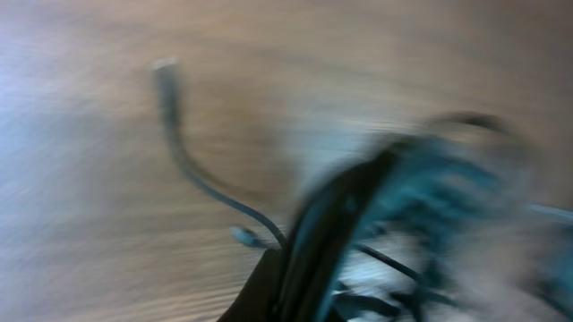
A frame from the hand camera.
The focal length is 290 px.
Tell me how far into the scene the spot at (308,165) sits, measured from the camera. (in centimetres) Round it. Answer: 25 cm
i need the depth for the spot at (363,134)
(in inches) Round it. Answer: 11 in
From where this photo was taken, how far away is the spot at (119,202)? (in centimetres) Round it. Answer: 19 cm
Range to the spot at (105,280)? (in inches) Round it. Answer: 7 in
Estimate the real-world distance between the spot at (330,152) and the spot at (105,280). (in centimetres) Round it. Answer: 19 cm
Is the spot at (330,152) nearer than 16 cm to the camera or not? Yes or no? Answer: No
